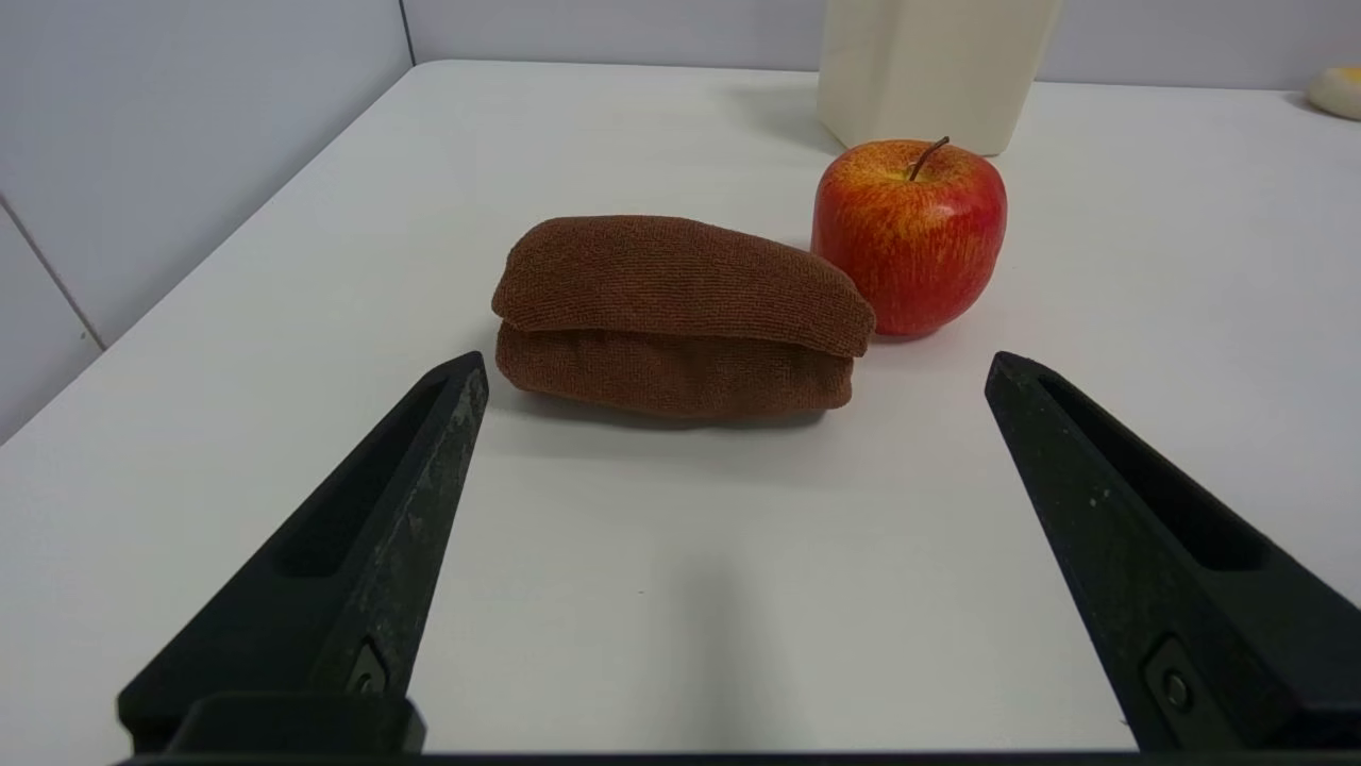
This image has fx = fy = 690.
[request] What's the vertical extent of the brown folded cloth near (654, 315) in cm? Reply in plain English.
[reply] I'd say 6.9 centimeters.
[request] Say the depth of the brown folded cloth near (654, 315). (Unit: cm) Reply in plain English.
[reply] That's 21.7 centimeters.
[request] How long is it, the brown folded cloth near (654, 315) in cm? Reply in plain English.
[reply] It comes to about 11.9 centimeters.
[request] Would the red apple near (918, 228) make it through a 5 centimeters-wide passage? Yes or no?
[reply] No.
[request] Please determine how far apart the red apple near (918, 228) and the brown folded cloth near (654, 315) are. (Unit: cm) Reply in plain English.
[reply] ~10.9 centimeters
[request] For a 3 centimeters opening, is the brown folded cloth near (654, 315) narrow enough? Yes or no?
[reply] No.
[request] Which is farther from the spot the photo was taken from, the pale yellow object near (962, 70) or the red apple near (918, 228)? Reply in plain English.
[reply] The pale yellow object lies farther out.
